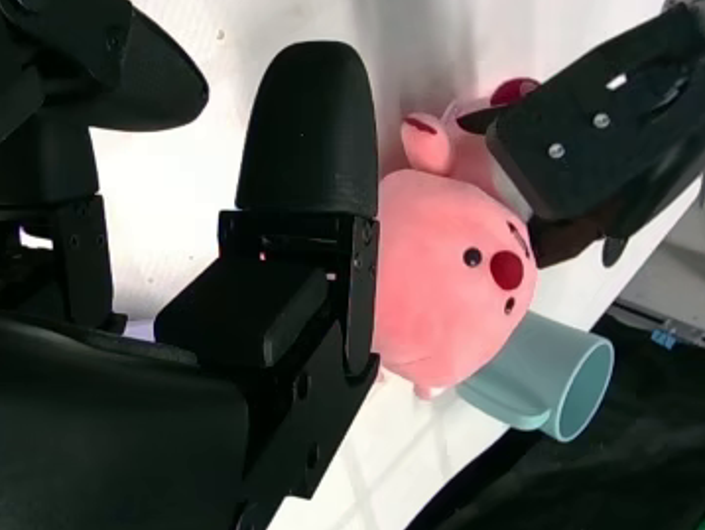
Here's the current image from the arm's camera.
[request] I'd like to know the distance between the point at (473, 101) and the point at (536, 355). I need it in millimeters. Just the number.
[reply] 212
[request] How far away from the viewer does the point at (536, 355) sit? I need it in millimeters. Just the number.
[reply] 603
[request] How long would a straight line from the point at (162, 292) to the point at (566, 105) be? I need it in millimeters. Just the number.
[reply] 196
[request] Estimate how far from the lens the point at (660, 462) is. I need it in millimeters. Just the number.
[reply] 970
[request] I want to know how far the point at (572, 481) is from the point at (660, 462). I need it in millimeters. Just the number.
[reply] 107
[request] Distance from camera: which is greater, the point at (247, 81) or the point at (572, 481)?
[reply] point at (572, 481)
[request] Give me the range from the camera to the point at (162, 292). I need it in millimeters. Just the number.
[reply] 362
